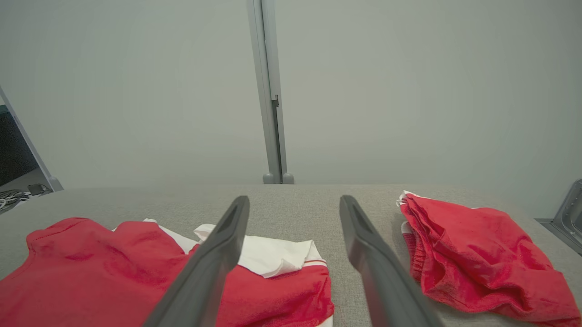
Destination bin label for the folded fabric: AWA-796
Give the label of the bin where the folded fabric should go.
The folded fabric should go in the bin labelled AWA-796.
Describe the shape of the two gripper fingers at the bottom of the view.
Long and narrow
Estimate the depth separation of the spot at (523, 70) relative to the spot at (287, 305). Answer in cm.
around 34.2 cm
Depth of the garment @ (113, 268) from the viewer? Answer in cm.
around 22.5 cm
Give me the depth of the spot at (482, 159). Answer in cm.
around 66.8 cm
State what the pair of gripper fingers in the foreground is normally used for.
They are used for grasping and holding objects.
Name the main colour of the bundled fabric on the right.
Red
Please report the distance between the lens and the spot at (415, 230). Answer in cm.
around 23.7 cm
